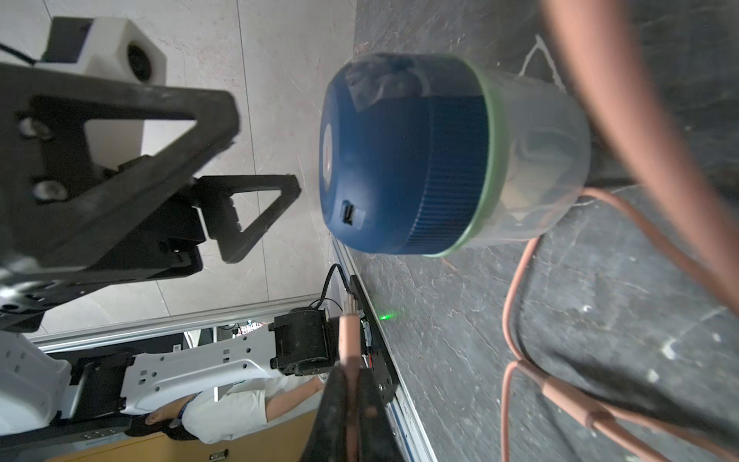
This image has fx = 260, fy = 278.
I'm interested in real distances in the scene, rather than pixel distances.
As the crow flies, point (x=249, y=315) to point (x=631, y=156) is 78.2 cm.
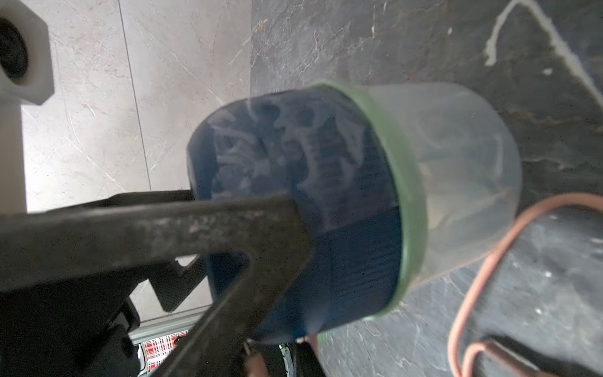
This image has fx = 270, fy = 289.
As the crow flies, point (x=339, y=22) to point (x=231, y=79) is 32.6 cm.
